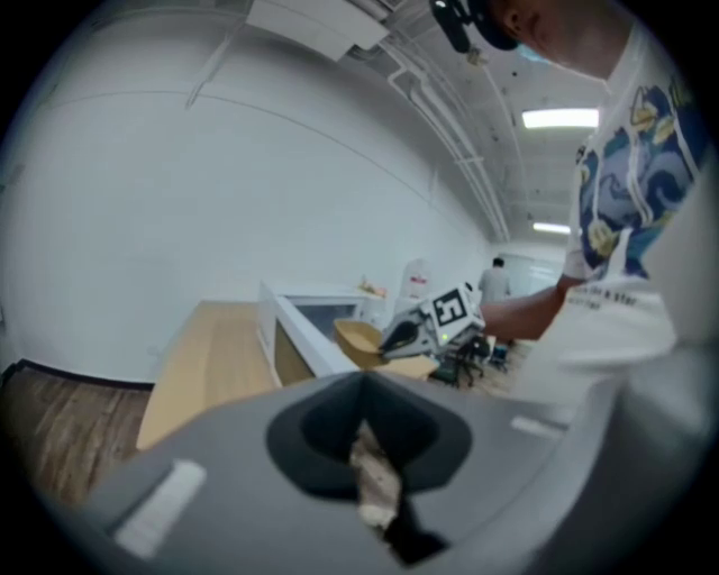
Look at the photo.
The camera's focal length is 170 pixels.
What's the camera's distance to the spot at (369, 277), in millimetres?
It's 1732 millimetres away.
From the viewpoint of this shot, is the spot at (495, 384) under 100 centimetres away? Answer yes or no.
No
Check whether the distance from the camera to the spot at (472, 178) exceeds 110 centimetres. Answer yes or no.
Yes
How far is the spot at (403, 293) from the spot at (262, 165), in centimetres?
Around 192.6 centimetres.
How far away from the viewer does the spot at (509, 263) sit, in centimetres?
Estimated at 444.4 centimetres.
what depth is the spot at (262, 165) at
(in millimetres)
883 millimetres.
